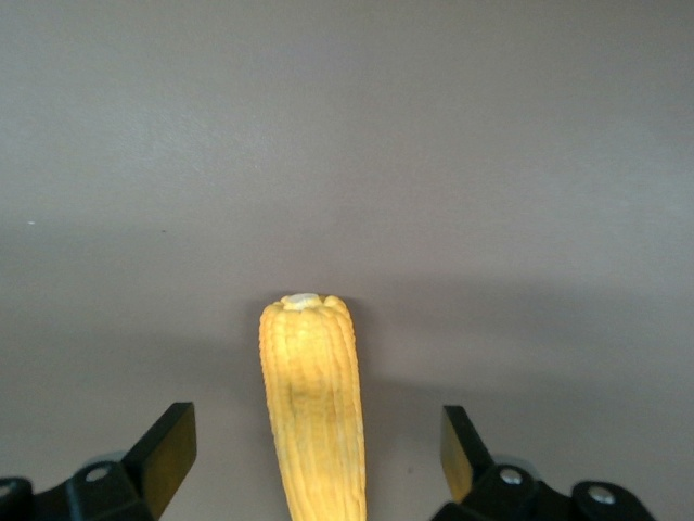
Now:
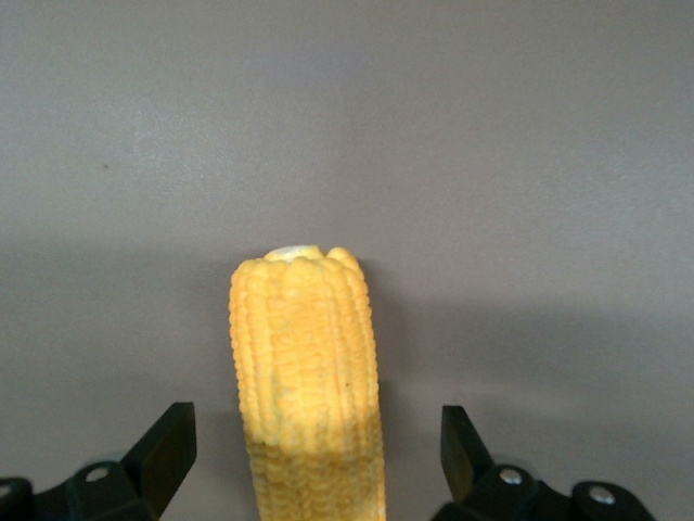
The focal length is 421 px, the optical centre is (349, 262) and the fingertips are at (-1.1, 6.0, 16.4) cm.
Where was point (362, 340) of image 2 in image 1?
[348, 360]
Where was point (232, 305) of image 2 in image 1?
[261, 338]
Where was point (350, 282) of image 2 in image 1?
[340, 323]
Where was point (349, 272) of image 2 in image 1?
[339, 315]
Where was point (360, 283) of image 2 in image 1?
[347, 322]
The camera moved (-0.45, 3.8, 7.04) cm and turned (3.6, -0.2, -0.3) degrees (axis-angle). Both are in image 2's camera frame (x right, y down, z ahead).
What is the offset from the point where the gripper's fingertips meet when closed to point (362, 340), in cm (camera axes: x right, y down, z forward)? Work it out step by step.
In image 1: (348, 360)
Lens distortion: small
With the camera's turn undone = (348, 360) rotated by (-3.6, 0.2, 0.3) degrees = (349, 388)
Disparity in y = 388 - 340 = 48 px
Pixels from centre = 388 - 262 = 126 px
Depth = (focal length × move down - pixels from centre × move ahead) / disparity = (421 × 3.8 - 126 × 7.04) / 48 = (1599.8 - 887.04) / 48 = 712.76 / 48 = 14.8 cm
Right of the camera = (x - centre x) × depth / focal length = (362 - 349) × 14.8 / 421 = 0.5 cm
Down from the camera = (y - centre y) × depth / focal length = (340 - 262) × 14.8 / 421 = 2.7 cm
Offset = (right, down, depth) - fingertips = (0.5, 2.7, 14.8) - (-1.1, 6.0, 16.4) = (1.6, -3.3, -1.6) cm
Would the fingertips close on that exact spot? no
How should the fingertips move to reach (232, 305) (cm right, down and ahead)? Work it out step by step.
In image 1: (261, 338)
Lens distortion: small
With the camera's turn undone = (261, 338) rotated by (-3.6, 0.2, 0.3) degrees = (261, 365)
Disparity in y = 365 - 305 = 60 px
Pixels from centre = 365 - 262 = 103 px
Depth = (focal length × move down - pixels from centre × move ahead) / disparity = (421 × 3.8 - 103 × 7.04) / 60 = (1599.8 - 725.12) / 60 = 874.68 / 60 = 14.6 cm
Right of the camera = (x - centre x) × depth / focal length = (232 - 349) × 14.6 / 421 = -4.1 cm
Down from the camera = (y - centre y) × depth / focal length = (305 - 262) × 14.6 / 421 = 1.5 cm
Offset = (right, down, depth) - fingertips = (-4.1, 1.5, 14.6) - (-1.1, 6.0, 16.4) = (-3.0, -4.5, -1.8) cm
Would the fingertips close on that exact spot? no
